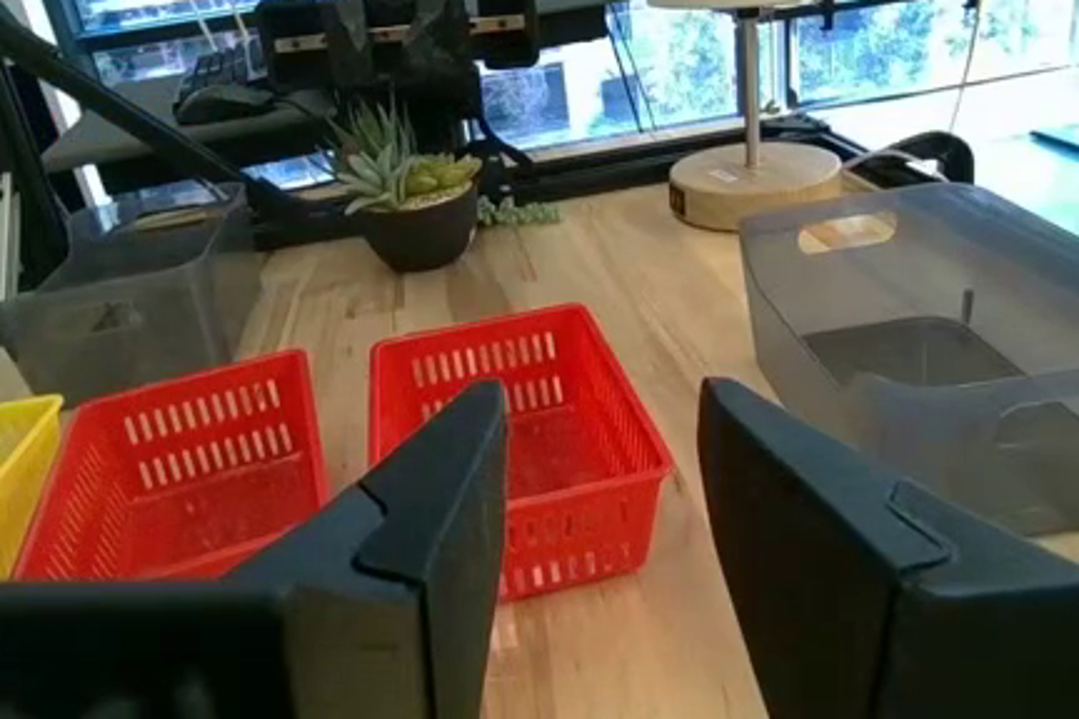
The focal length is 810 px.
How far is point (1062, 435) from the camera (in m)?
0.297
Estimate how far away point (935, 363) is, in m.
0.436
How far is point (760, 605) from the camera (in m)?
0.084
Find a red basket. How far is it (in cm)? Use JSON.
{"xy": [588, 458], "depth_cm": 39.7}
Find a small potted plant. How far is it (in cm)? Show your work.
Position in the image: (410, 188)
Edge pixels: (399, 270), (406, 121)
Apparent span = sqrt((406 - 399)^2 + (270 - 121)^2) = 149 px
True span: about 11.7 cm
Distance from the camera = focal length * true span / apparent span = 810 * 11.7 / 149 = 63.6 cm
